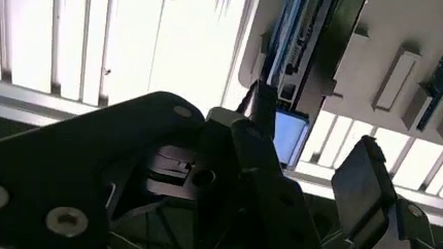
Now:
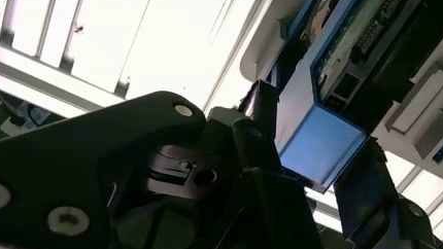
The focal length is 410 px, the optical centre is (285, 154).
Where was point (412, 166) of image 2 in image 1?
[407, 137]
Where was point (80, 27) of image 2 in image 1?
[108, 70]
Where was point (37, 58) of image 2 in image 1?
[80, 100]
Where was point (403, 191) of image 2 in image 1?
[403, 160]
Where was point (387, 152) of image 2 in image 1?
[380, 128]
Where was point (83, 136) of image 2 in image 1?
on the gripper
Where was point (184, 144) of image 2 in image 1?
on the gripper
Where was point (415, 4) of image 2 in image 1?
[320, 26]
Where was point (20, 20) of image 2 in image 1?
[62, 73]
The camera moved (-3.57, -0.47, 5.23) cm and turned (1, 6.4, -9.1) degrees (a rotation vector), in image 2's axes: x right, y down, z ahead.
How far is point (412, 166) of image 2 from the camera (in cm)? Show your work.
In image 1: (407, 137)
Lens distortion: small
With the camera's turn undone = (407, 137) rotated by (-1, -6.4, 9.1) degrees = (359, 160)
Disparity in x = 359 - 412 = -53 px
Pixels from centre = 359 - 285 = 74 px
Depth = (focal length × move right - pixels from centre × move ahead) / disparity = (410 × (-3.57) - 74 × 5.23) / (-53) = (-1463.7 - 387.02) / (-53) = -1850.72 / (-53) = 34.9 cm
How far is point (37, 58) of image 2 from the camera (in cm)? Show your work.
In image 1: (80, 100)
Lens distortion: small
With the camera's turn undone = (80, 100) rotated by (-1, -6.4, 9.1) degrees = (32, 67)
Disparity in y = 67 - 58 = 9 px, too small to triangulate
Depth ≈ 28.3 cm
